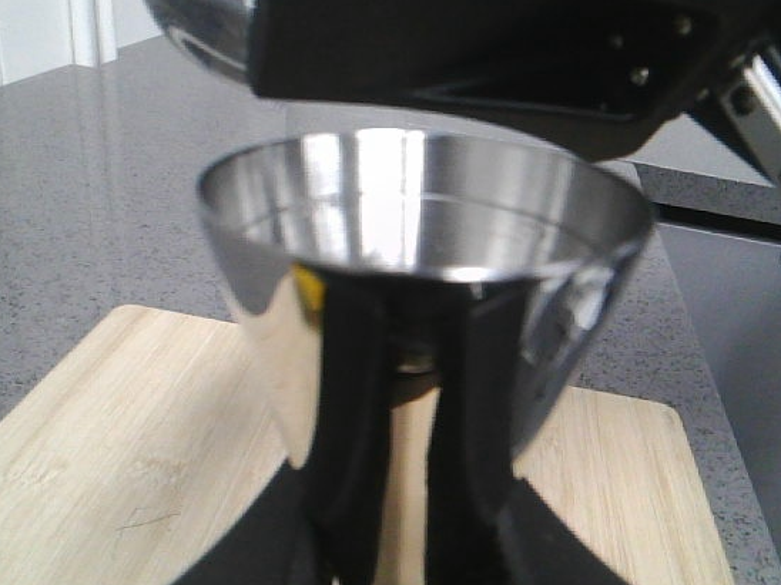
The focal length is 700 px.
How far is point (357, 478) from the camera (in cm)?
7.4
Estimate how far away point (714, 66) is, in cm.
11.4
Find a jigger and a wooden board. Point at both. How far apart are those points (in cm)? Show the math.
Jigger: at (423, 279), depth ≈ 5.8 cm
Wooden board: at (133, 457), depth ≈ 26.8 cm
Offset across the image ≈ 12.4 cm
Depth offset = 26.8 - 5.8 = 21.0 cm
Straight-line distance = √(offset across the image² + depth offset²) = √(12.4² + 21.0²) = 24.4 cm
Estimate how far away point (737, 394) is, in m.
0.85
